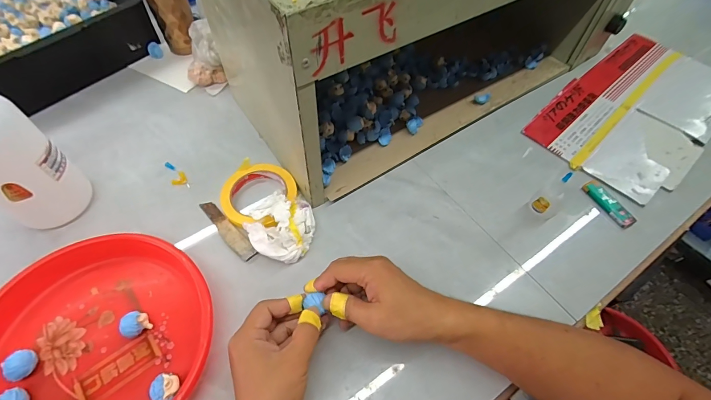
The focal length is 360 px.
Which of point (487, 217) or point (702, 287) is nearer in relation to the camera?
point (487, 217)

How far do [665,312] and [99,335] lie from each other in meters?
1.494

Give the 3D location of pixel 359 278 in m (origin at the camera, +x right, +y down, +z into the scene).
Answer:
(0.004, 0.079, 0.361)

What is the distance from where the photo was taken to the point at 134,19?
637mm

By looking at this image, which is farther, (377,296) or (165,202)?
(165,202)

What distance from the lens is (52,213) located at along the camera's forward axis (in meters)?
0.455

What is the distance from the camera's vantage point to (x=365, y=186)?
52.8cm

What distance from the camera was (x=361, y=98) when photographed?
573mm

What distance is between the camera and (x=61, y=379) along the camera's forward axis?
37.8cm

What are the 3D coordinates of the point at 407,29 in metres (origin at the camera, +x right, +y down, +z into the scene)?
(0.053, -0.174, 0.362)

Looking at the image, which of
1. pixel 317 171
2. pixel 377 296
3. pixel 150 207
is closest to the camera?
pixel 377 296

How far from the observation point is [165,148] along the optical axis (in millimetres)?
561

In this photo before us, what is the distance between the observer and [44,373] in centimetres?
38.1

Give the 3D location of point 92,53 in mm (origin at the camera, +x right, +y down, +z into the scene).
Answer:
(-457, -254, 617)

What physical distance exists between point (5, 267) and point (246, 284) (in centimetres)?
31.3

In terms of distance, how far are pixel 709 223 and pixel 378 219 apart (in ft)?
4.603

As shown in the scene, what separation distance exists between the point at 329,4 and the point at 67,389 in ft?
1.516

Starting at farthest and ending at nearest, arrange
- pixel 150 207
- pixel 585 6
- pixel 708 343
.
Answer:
pixel 708 343 > pixel 585 6 > pixel 150 207

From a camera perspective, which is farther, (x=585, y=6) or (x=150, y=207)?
(x=585, y=6)

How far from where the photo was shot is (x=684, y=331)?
110.4cm

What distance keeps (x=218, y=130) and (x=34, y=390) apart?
1.289 feet

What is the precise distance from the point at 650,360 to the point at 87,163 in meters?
0.748

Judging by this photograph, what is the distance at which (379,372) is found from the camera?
39.5 cm
